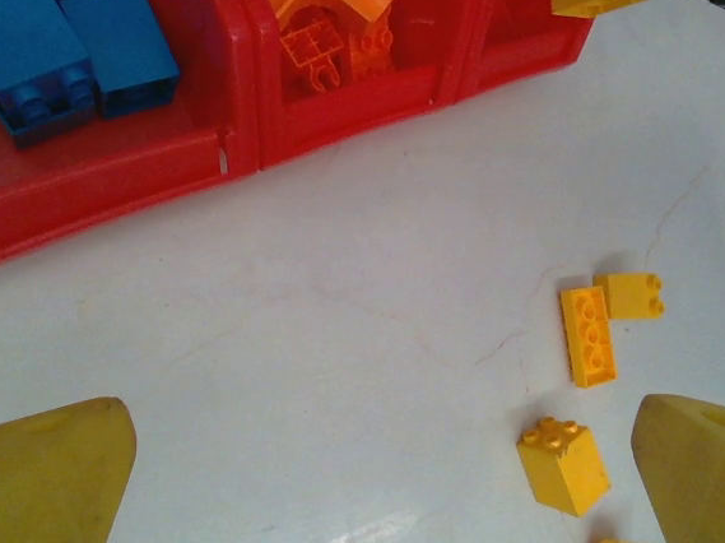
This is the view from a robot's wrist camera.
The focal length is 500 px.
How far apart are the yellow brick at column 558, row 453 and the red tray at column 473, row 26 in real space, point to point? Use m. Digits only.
0.23

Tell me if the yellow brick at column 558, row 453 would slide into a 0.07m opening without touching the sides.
yep

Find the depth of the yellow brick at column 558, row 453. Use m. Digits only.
0.28

